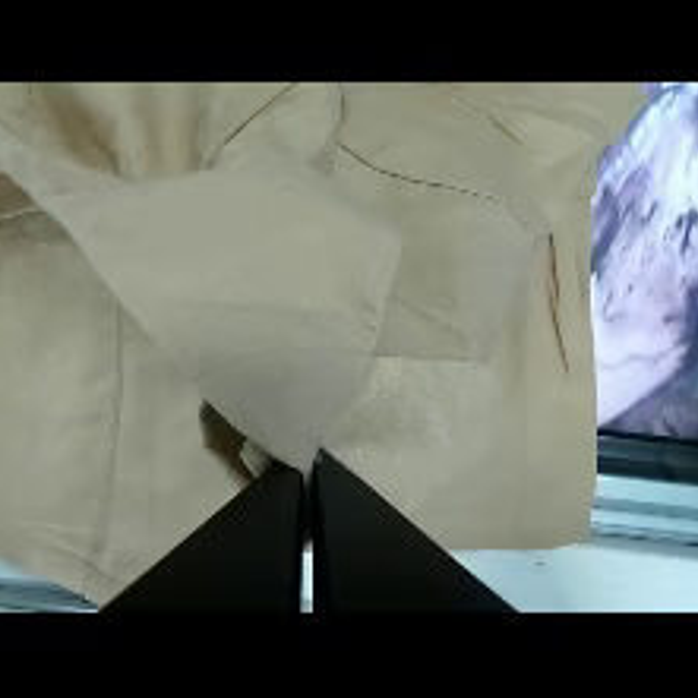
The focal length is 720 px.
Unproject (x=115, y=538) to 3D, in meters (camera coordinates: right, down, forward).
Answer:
(-0.145, 0.117, 0.436)

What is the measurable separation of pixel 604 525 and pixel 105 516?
0.299 meters

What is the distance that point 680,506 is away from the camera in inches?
16.84

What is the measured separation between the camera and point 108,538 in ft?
1.430

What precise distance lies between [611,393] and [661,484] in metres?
0.066

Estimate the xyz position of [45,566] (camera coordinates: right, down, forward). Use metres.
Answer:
(-0.193, 0.138, 0.444)

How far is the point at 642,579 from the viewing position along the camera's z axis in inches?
17.42

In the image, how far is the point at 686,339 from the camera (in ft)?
1.307

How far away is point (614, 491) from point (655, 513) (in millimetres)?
28

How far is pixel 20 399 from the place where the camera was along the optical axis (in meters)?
0.410

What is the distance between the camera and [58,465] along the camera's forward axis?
423mm

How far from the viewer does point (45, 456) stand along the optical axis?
0.421 meters

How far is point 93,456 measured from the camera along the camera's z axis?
420 mm

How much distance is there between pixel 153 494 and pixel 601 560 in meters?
0.272

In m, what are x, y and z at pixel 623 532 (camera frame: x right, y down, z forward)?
(0.162, 0.108, 0.434)

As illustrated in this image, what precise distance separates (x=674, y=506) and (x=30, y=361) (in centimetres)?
37.9

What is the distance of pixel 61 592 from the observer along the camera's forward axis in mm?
456

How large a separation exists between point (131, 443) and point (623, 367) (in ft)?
0.919
